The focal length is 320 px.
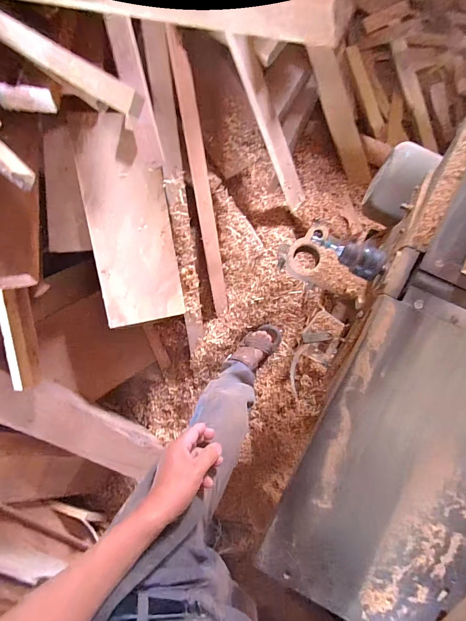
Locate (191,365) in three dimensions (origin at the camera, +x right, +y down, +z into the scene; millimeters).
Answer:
(-138, 181, 1066)

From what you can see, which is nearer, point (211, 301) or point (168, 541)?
point (168, 541)

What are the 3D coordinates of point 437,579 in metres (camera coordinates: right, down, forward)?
(0.295, 0.388, 0.466)

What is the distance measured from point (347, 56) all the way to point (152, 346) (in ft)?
4.11

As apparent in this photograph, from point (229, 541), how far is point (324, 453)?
82.6cm

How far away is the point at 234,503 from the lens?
42.63 inches

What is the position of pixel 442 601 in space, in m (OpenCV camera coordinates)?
(0.300, 0.417, 0.463)

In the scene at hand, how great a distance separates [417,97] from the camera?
116.5 cm

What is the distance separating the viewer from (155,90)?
0.81m

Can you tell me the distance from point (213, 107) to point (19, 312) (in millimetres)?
770

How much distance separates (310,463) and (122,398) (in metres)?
0.87

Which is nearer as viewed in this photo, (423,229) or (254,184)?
(423,229)

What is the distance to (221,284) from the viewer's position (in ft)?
3.38

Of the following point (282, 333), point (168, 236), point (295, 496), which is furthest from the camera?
point (282, 333)

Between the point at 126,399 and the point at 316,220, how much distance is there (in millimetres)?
913

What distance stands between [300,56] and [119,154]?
694 millimetres

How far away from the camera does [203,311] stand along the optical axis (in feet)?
3.49

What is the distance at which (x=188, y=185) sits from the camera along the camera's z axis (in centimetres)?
92.7

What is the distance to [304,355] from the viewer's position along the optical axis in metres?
0.92

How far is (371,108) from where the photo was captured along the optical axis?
1.14 meters

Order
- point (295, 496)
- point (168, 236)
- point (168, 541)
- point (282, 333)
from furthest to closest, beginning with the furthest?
point (282, 333), point (168, 236), point (295, 496), point (168, 541)

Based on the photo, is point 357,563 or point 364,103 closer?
point 357,563

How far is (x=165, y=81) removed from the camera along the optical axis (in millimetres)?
811
